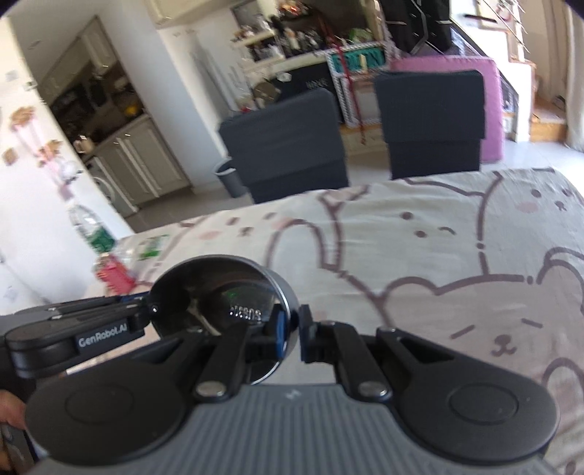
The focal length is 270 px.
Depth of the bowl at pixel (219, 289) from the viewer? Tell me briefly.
Close to 191 mm.
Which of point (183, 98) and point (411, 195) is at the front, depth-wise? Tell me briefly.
The nearer one is point (411, 195).
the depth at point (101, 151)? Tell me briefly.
Close to 2085 mm.
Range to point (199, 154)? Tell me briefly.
About 2090 mm.
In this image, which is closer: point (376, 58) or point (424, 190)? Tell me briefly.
Point (424, 190) is nearer.
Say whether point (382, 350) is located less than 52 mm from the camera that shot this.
no
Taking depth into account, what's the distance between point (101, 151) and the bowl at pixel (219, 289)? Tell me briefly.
approx 2818 mm
